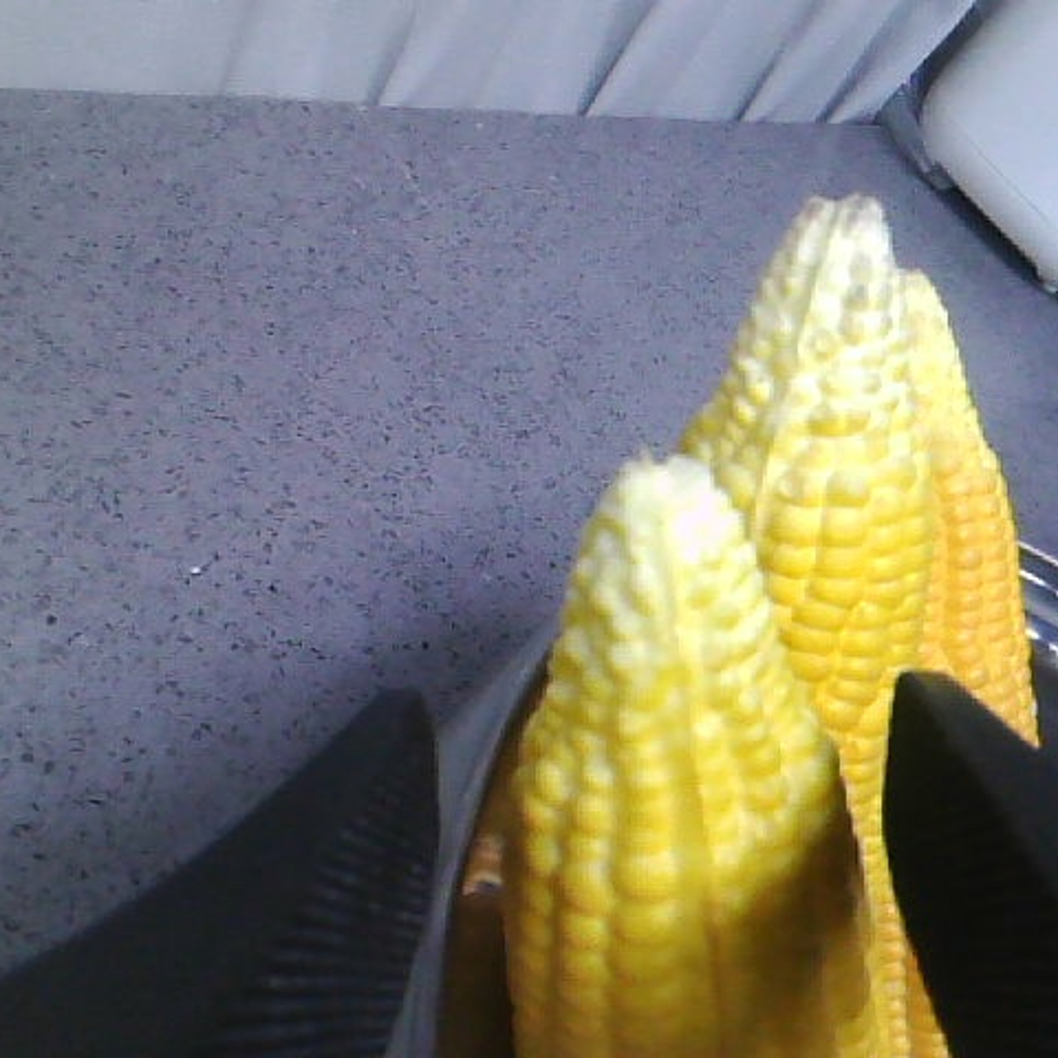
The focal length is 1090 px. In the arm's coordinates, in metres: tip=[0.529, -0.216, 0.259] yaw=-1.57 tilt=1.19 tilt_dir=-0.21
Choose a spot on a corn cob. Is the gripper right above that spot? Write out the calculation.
Corn cob: at (682, 887)
Spot straight below the gripper: (663, 757)
Gap right in the picture ~ 0.002 m
Gap up in the picture ~ -0.014 m
Picture right, in the arm's axes = (cos(yaw), sin(yaw)) = (cos(-1.57), sin(-1.57)) = (0.001, -1.000)
Picture up, in the arm's axes = (-sin(yaw), cos(yaw)) = (1.000, 0.001)
Move = gap right * picture right + gap up * picture up = 0.002 * (0.001, -1.000) + (-0.014) * (1.000, 0.001) = (-0.014, -0.002) m
Target = tip + move = (0.529, -0.216) + (-0.014, -0.002) = (0.515, -0.218) m
Length of the move = sqrt((-0.014)**2 + (-0.002)**2) = 0.014 m
Lined up (within 0.02 m)? 0.014 < 0.02, so yes
